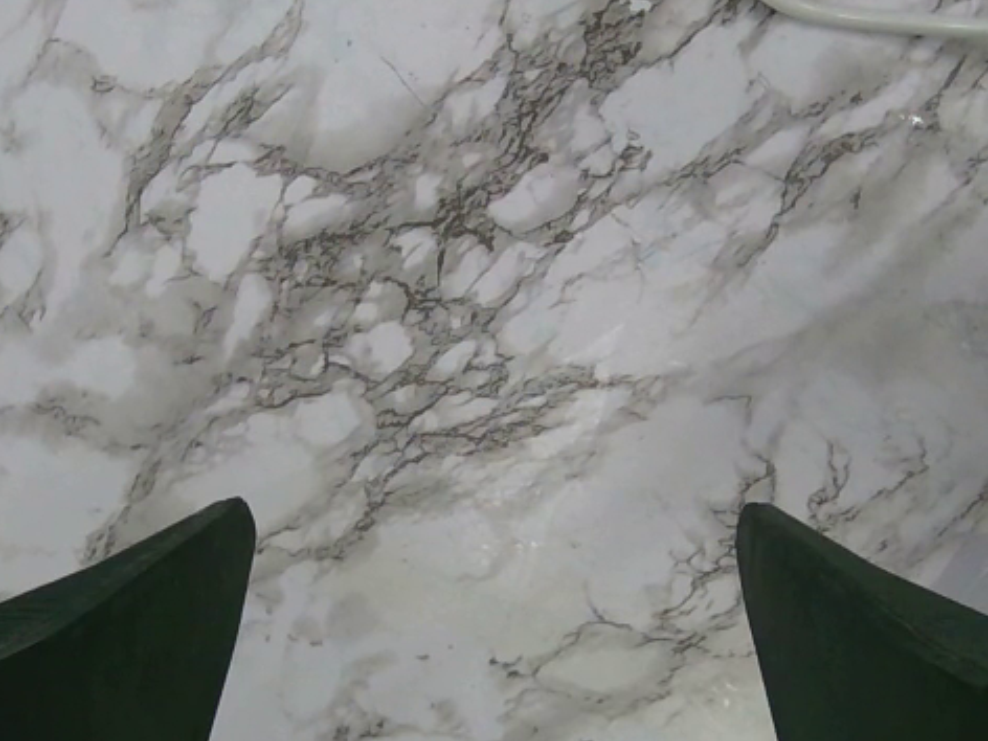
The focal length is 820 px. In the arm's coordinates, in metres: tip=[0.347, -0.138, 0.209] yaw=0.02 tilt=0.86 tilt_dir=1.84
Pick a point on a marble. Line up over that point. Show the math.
Marble: pixel (488, 250)
Spot straight below the gripper: (643, 441)
Gap right in the picture: about -0.064 m
Gap up in the picture: about 0.079 m
Picture right, in the arm's axes = (cos(yaw), sin(yaw)) = (cos(0.02), sin(0.02)) = (1.000, 0.020)
Picture up, in the arm's axes = (-sin(yaw), cos(yaw)) = (-0.020, 1.000)
Move = gap right * picture right + gap up * picture up = -0.064 * (1.000, 0.020) + 0.079 * (-0.020, 1.000) = (-0.066, 0.078) m
Target = tip + move = (0.347, -0.138) + (-0.066, 0.078) = (0.281, -0.060) m
Length of the move = sqrt((-0.066)^2 + 0.078^2) = 0.102 m
Lined up already (within 0.02 m)? 0.102 >= 0.02, so no
